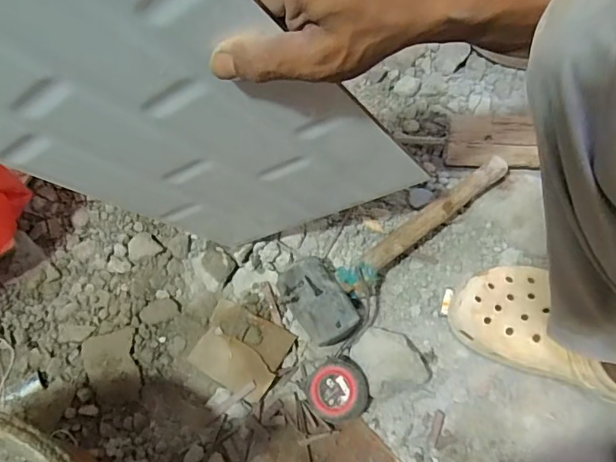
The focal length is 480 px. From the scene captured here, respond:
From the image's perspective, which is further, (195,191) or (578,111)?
(195,191)

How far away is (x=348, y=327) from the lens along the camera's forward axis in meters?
0.505

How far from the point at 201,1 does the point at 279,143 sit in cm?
14.1

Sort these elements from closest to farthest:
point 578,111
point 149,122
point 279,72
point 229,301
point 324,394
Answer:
point 578,111 < point 279,72 < point 149,122 < point 324,394 < point 229,301

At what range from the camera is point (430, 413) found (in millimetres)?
524

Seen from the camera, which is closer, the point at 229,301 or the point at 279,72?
the point at 279,72

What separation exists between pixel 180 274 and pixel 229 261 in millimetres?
66

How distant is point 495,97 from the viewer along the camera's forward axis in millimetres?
646

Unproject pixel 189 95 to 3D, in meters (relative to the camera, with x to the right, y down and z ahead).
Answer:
(-0.077, -0.087, 0.304)

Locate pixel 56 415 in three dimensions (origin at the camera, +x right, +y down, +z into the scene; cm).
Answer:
(-27.2, 20.0, 50.7)

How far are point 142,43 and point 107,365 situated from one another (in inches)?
15.42

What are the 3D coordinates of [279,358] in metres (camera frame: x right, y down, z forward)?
(-0.033, 0.143, 0.534)

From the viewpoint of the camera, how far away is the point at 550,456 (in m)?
0.488

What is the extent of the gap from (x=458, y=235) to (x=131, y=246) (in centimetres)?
40.3

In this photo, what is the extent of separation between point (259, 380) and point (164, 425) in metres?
0.115

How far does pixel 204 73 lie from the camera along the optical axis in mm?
287

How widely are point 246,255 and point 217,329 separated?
0.094 meters

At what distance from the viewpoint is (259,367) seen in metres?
0.531

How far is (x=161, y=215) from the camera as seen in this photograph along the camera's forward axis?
1.534 feet

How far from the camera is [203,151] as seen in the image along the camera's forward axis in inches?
14.48

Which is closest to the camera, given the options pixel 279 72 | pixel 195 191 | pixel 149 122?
pixel 279 72

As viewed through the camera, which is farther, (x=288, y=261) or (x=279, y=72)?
(x=288, y=261)

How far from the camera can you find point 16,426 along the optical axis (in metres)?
0.313
